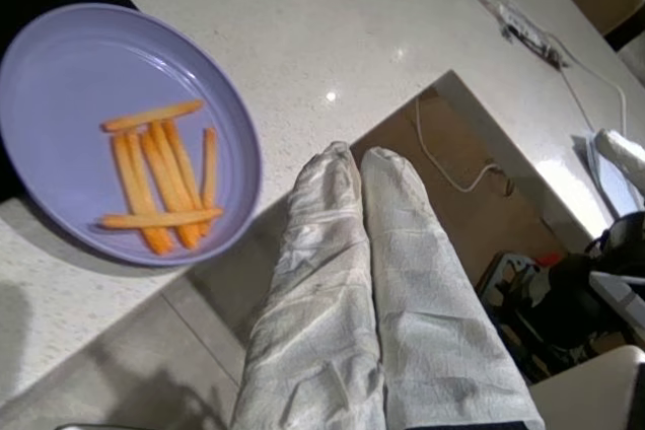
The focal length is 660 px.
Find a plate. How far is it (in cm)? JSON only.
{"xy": [69, 88], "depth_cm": 43.8}
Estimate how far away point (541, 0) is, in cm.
113.9
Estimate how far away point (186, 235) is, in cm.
44.8
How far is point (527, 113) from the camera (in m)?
0.912
